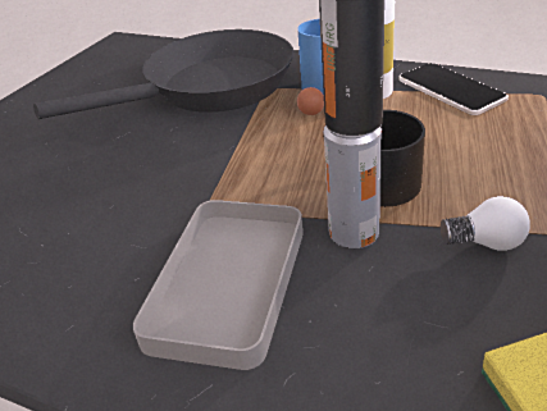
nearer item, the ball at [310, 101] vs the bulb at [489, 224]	The bulb.
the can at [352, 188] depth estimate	529 millimeters.
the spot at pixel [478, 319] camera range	499 millimeters.
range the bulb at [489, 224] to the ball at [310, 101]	333 millimeters.
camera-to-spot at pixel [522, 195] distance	622 millimeters.
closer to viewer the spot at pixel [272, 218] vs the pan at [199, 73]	The spot at pixel [272, 218].
